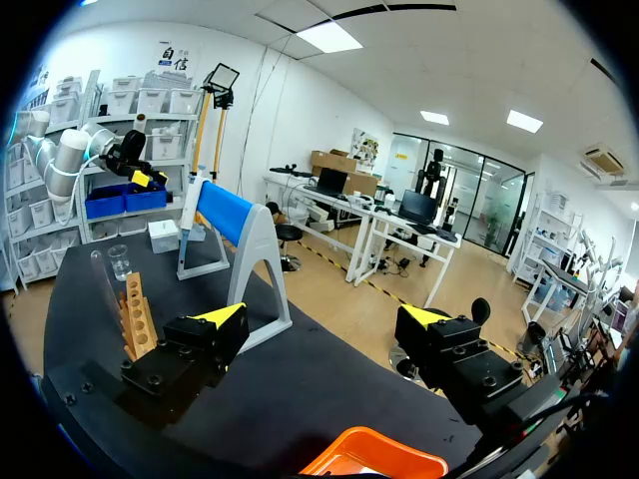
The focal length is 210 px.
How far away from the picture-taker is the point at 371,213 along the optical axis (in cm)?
174.3

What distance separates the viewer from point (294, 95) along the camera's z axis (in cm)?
266.3

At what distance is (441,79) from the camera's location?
1.935 meters

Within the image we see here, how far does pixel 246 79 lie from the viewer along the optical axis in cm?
201.5

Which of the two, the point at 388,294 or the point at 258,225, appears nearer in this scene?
the point at 258,225

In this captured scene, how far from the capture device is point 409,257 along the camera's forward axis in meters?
2.909

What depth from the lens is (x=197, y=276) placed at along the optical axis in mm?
499

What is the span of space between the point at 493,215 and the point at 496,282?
2477 millimetres

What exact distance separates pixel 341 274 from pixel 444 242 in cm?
112.6

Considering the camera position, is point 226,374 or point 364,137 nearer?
point 226,374

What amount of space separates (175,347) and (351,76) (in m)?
3.815

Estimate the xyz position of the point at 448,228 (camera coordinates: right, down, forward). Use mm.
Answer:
(1099, -48, 1622)

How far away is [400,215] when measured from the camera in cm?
184.1

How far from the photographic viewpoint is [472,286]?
2.327 meters

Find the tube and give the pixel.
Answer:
(102, 275)

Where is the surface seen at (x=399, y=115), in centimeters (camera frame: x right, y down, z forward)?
(185.6, -288.3, 431.9)

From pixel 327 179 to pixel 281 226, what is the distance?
731 millimetres

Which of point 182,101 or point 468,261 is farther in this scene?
point 468,261
